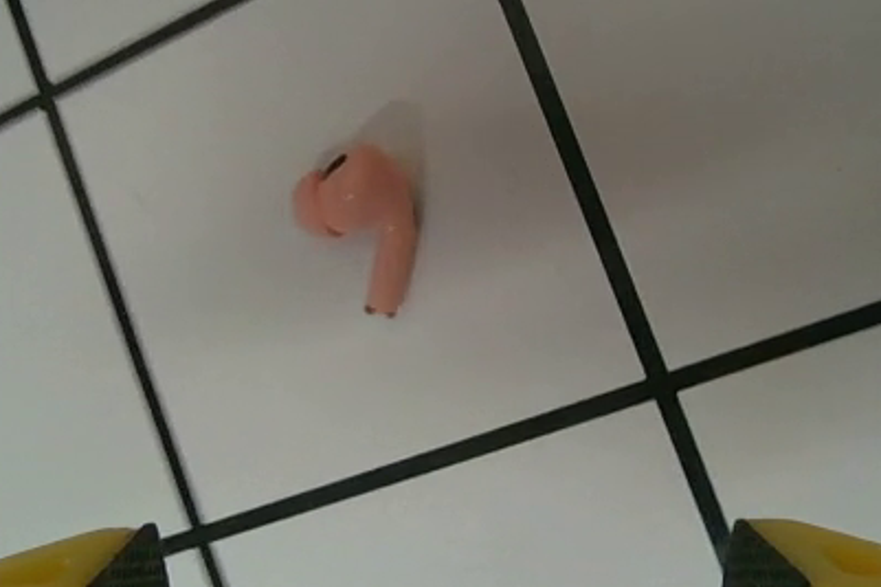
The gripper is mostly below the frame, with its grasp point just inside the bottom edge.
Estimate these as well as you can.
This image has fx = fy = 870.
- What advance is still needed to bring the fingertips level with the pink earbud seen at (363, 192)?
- 0.077 m in the pointing direction.
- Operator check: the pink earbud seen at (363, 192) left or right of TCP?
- Should be left.
